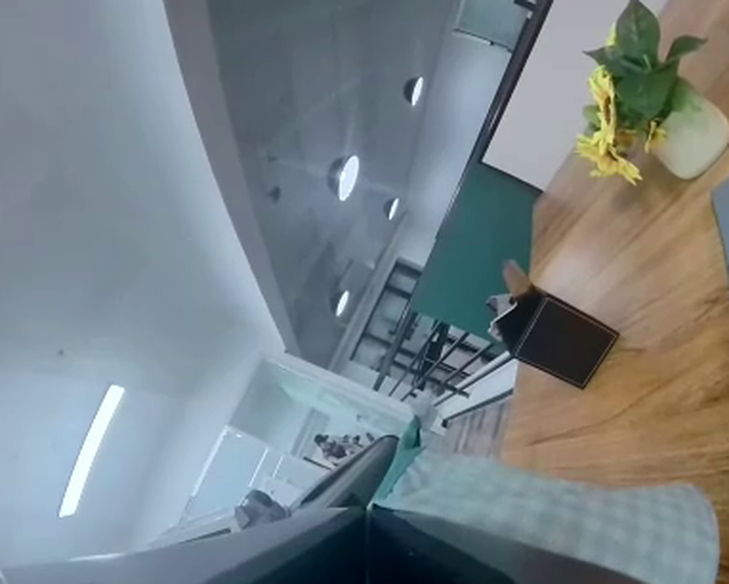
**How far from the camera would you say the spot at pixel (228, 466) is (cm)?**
246.3 centimetres

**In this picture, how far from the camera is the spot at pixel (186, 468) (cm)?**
235.3 centimetres

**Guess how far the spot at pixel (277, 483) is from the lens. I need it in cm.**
238.5 centimetres

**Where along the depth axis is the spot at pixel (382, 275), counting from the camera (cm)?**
539.7 centimetres

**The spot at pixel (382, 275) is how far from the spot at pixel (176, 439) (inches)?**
164.0 inches

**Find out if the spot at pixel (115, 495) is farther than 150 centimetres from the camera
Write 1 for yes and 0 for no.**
1

